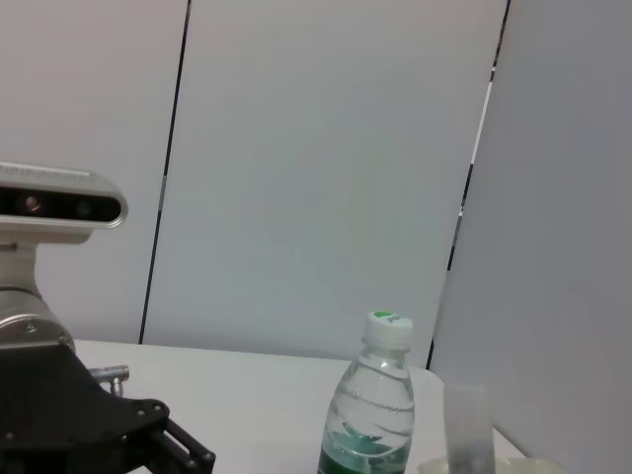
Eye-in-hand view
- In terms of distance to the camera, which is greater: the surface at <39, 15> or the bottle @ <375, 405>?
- the surface at <39, 15>
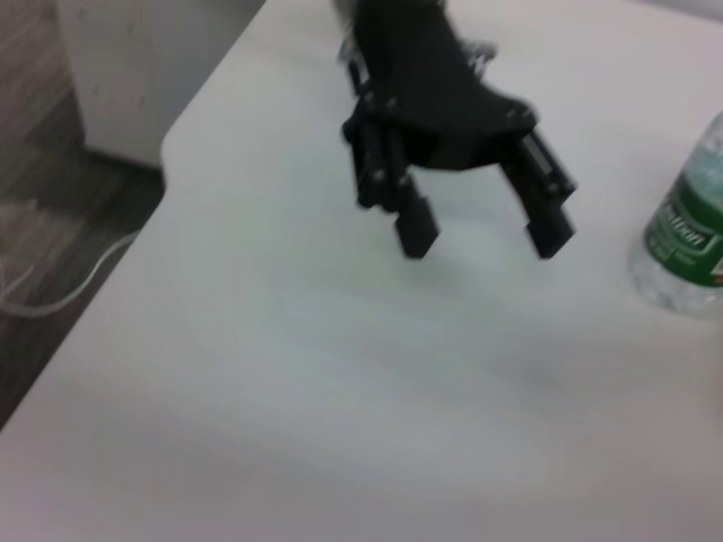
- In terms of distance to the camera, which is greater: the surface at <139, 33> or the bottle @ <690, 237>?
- the surface at <139, 33>
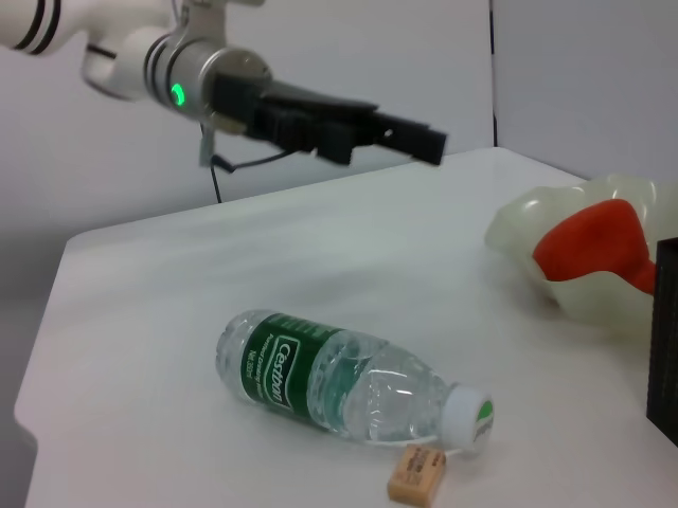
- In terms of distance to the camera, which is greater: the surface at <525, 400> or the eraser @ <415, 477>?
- the surface at <525, 400>
